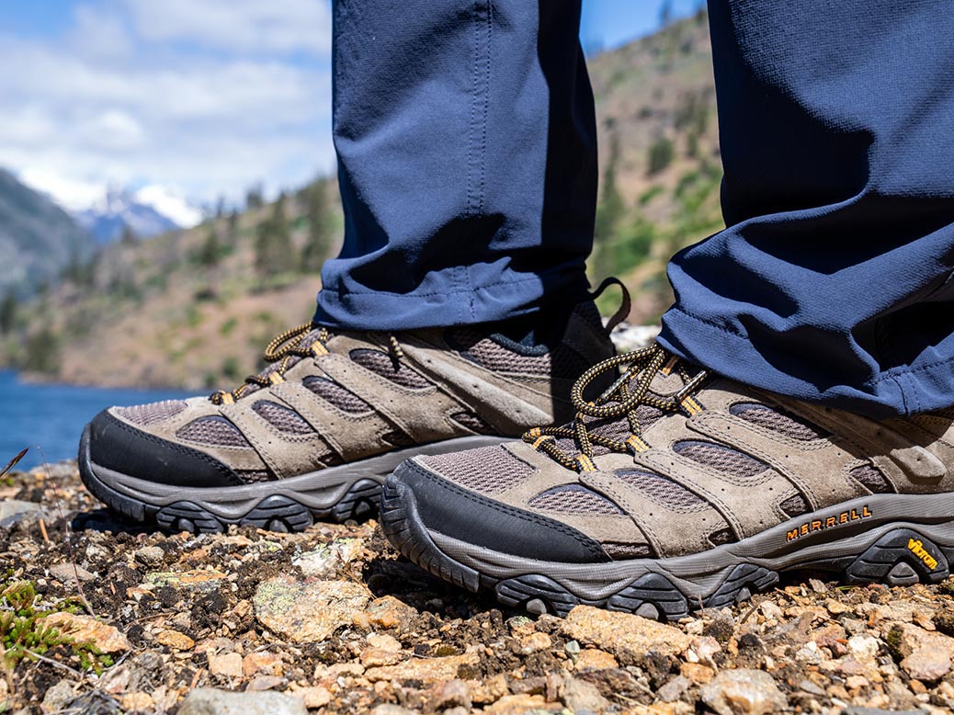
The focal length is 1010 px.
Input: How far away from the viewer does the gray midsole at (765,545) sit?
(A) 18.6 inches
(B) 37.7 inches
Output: A
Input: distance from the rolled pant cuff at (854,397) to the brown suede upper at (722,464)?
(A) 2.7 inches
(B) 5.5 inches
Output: A
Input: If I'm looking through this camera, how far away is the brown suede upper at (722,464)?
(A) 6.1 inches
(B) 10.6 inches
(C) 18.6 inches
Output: C
